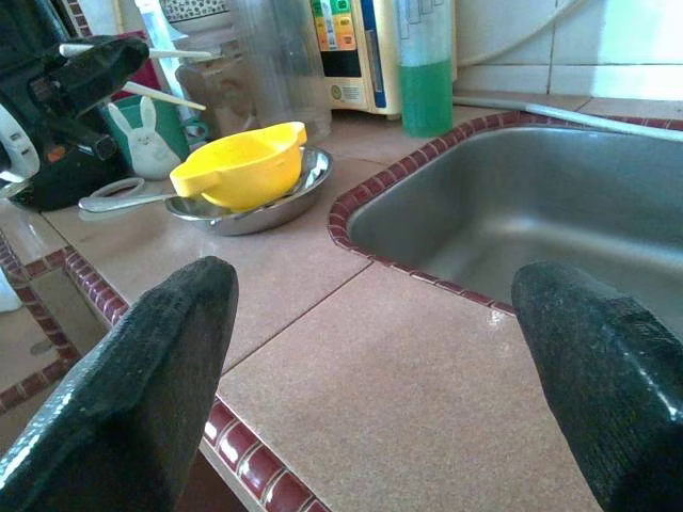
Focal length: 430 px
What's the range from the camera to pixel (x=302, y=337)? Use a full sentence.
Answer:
The camera sees pixel (x=302, y=337) at a depth of 10.2 in.
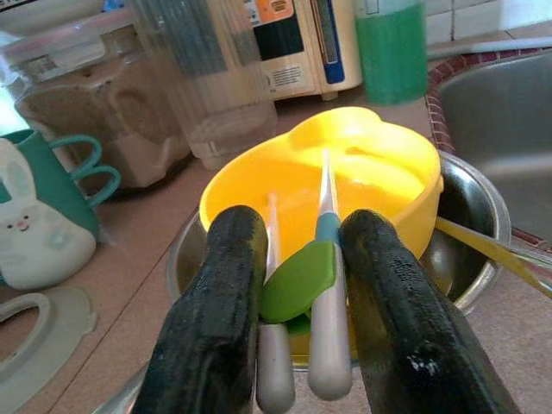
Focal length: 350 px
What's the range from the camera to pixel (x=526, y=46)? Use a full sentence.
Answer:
The camera sees pixel (x=526, y=46) at a depth of 14.6 in.
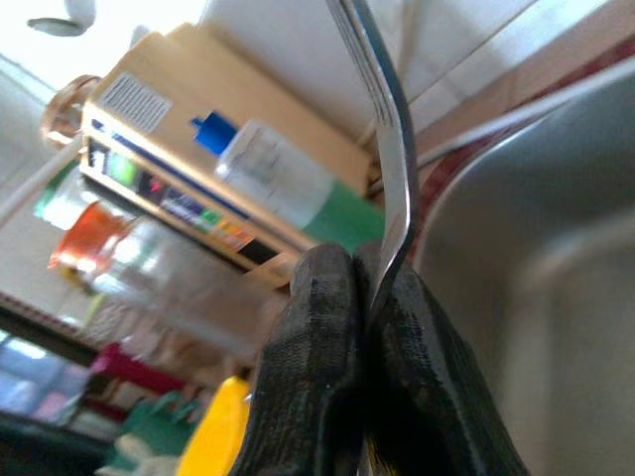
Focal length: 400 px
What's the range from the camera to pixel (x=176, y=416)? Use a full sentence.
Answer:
The camera sees pixel (x=176, y=416) at a depth of 17.9 in.
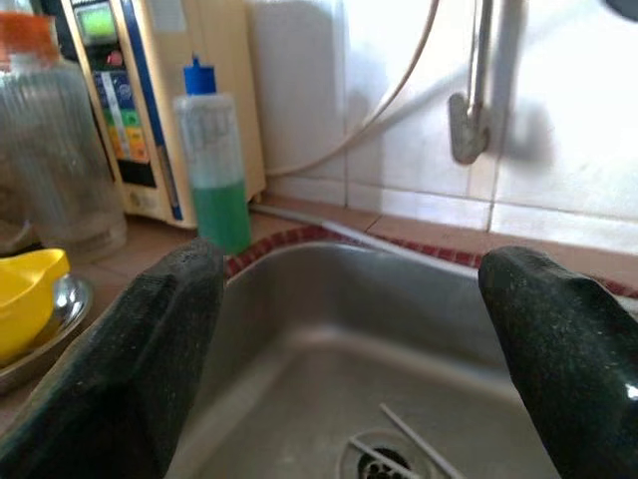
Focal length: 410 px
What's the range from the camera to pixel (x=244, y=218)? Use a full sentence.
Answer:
The camera sees pixel (x=244, y=218) at a depth of 17.9 in.
